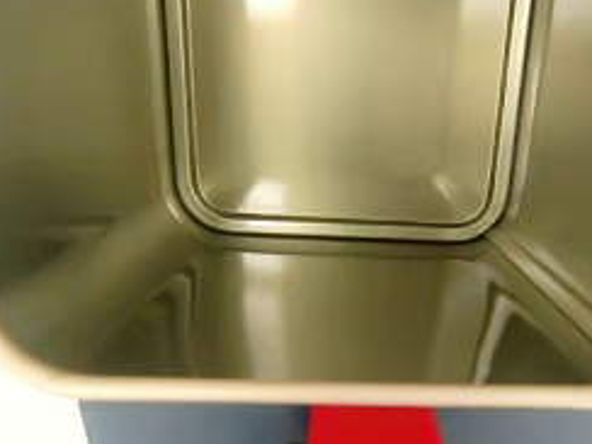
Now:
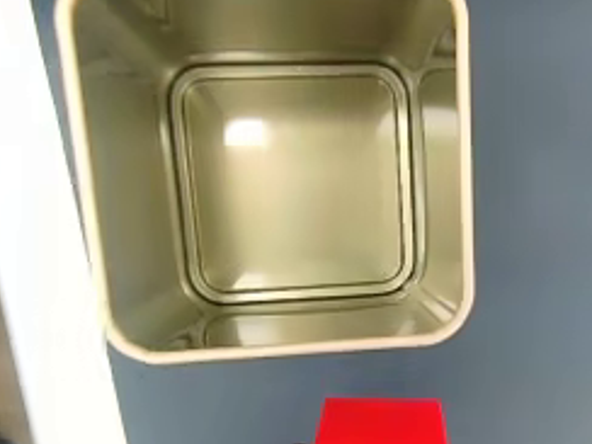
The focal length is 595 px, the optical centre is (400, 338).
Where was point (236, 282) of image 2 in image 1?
[245, 202]
